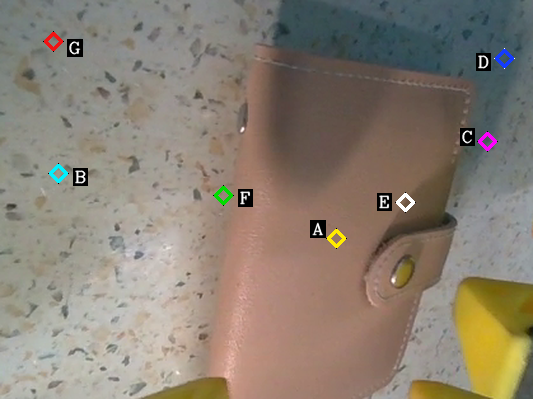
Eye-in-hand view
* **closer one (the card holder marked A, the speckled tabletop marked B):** speckled tabletop
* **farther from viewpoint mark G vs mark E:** mark E
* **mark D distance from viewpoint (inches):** 6.6
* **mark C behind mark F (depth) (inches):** 2.2
